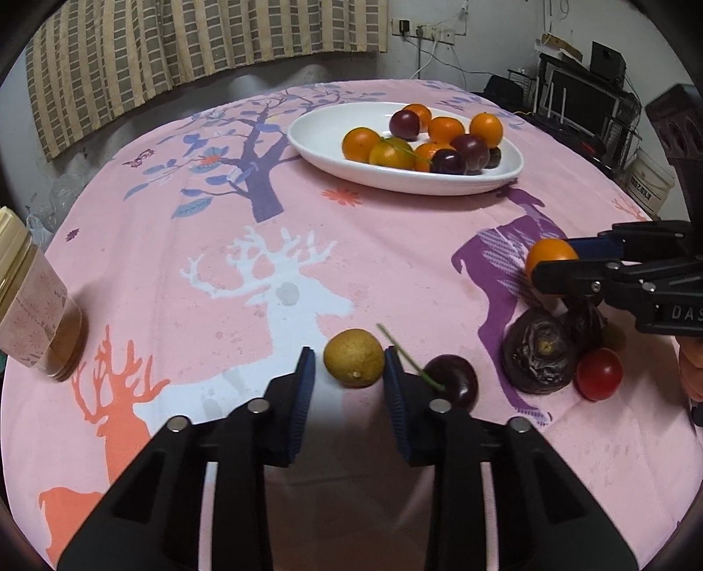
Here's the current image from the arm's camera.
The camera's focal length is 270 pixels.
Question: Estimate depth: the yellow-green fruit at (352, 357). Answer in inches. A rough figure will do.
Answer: Roughly 4 inches.

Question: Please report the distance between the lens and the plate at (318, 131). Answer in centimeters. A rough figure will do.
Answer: 28 centimeters.

